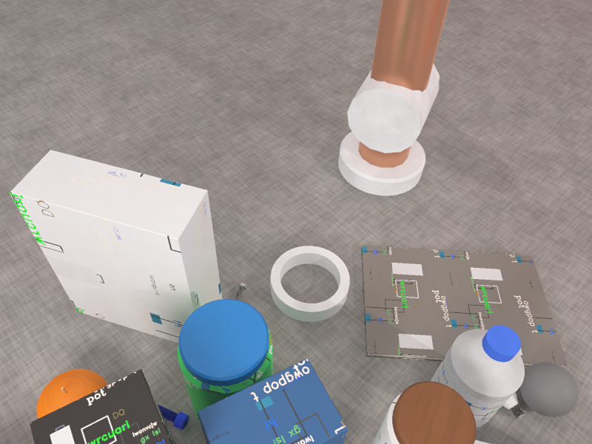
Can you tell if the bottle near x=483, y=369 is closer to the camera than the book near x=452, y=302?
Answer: yep
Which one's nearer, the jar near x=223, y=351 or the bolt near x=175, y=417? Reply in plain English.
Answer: The jar is nearer the lens.
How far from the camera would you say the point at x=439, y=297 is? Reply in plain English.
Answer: It's roughly 0.632 meters from the lens.
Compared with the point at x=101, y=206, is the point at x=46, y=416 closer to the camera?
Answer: yep
